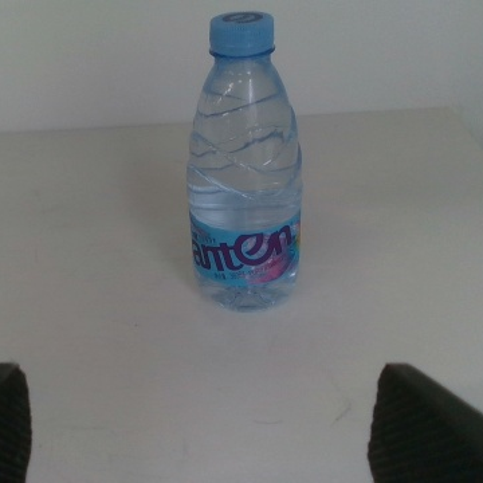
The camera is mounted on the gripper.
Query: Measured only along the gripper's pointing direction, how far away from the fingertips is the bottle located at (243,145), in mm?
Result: 204mm
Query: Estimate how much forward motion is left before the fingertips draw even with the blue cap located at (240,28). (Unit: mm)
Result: 197mm
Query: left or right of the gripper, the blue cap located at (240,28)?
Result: right
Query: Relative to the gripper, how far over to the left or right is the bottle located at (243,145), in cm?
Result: 3.0cm right
